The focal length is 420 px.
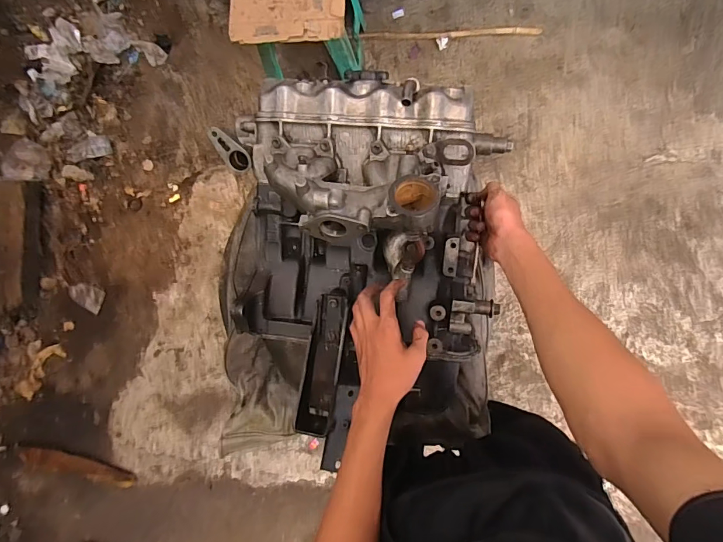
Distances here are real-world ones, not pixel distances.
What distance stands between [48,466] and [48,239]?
75.4cm

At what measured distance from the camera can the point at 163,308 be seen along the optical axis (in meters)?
1.397

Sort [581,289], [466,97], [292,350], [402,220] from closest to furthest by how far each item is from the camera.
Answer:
[402,220] < [466,97] < [292,350] < [581,289]

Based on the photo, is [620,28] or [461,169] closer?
[461,169]

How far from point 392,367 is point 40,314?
144.7 centimetres

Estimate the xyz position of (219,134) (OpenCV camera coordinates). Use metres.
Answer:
(-0.213, -0.205, 0.626)

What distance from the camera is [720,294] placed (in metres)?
1.214

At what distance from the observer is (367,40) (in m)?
1.463

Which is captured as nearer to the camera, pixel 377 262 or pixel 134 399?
pixel 377 262

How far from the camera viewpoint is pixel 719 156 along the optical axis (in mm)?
1260

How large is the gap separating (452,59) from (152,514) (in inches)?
69.52

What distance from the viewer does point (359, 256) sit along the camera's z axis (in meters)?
0.623

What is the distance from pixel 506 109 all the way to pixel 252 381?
1.173 m

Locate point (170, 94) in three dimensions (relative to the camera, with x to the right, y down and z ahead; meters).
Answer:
(-0.685, -0.633, 1.494)

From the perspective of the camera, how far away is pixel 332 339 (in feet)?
1.971

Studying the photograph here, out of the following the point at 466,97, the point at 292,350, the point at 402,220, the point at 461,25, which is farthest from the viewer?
the point at 461,25

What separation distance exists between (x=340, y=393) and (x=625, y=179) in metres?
1.221

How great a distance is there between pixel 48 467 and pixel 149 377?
44.0 centimetres

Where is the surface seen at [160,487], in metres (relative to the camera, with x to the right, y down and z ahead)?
(-0.633, 0.684, 1.316)

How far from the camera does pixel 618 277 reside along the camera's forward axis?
4.150ft

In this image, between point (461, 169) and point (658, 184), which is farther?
point (658, 184)

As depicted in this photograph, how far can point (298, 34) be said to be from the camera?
1008mm

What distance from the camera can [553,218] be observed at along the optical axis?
1314mm
